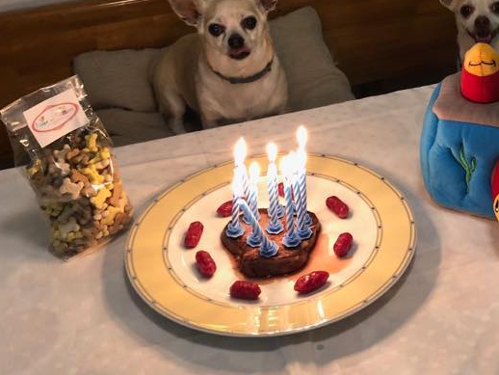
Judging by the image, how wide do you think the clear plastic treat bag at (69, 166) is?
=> The clear plastic treat bag at (69, 166): about 3.8 inches.
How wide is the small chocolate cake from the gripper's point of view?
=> Probably around 3.5 inches.
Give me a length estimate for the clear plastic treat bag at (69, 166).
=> I'd put the clear plastic treat bag at (69, 166) at 7.2 inches.
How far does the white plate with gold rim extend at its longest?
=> It measures roughly 12.2 inches.
